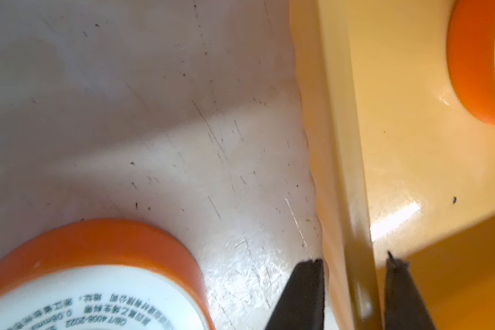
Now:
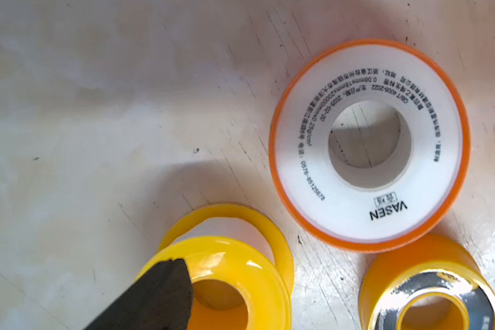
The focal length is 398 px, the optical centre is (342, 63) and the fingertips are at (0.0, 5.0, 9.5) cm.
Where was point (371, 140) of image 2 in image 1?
out of view
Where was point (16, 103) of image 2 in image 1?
out of view
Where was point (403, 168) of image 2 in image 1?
out of view
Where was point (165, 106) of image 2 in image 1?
out of view
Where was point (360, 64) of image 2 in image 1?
[41, 301]
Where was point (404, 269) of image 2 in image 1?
out of view
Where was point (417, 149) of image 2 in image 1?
out of view
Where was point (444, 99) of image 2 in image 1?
[179, 301]
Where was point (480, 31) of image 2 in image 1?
[234, 170]
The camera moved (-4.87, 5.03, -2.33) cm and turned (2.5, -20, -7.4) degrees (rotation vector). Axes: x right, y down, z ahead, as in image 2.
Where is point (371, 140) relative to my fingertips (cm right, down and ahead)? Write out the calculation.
Same point in image 1: out of view, so can't triangulate
Depth by eye ~ 16.2 cm
Right of the camera ~ 1.2 cm
Down from the camera ~ 2.9 cm
From the fingertips = (right, down, depth) - fingertips = (1.2, 2.9, 16.2) - (0.0, 5.0, 9.5) = (1.2, -2.1, 6.7) cm
Would the fingertips close on that exact spot? no
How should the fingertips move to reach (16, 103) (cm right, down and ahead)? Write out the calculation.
Same point in image 1: out of view, so can't triangulate
Depth by eye ~ 15.1 cm
Right of the camera = (x - centre x) * depth / focal length = (16 - 342) * 15.1 / 398 = -12.4 cm
Down from the camera = (y - centre y) * depth / focal length = (103 - 63) * 15.1 / 398 = 1.5 cm
From the fingertips = (right, down, depth) - fingertips = (-12.4, 1.5, 15.1) - (0.0, 5.0, 9.5) = (-12.4, -3.5, 5.6) cm
Would the fingertips close on that exact spot? no
